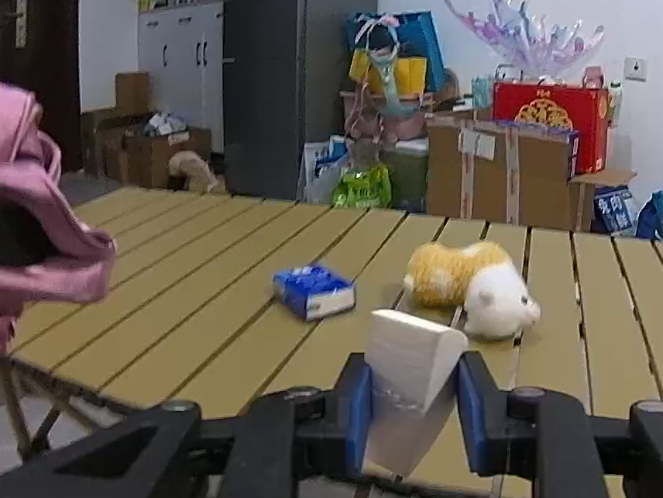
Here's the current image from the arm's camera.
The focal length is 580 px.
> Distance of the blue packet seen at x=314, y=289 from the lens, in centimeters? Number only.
52.8
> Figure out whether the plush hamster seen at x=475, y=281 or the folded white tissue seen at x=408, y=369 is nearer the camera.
folded white tissue
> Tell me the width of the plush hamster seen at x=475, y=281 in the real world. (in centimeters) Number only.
6.4
